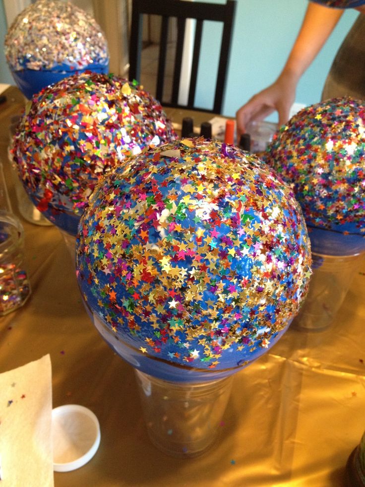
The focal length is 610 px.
Prompt: open gripper how much for the plastic cup stand located at (182, 412)? Roughly is fine.
Response: Maybe 0.08 m.

Prompt: In the real world, how wide is the glitter covered sphere located at (191, 259)? Roughly is fine.
Response: The glitter covered sphere located at (191, 259): about 0.18 m.

Prompt: How far away from the viewer does the white plastic lid sit? Roughly is fine.
Response: About 0.58 m from the camera.

Prompt: Determine the physical width of the white plastic lid. Roughly is fine.
Response: roughly 0.06 m

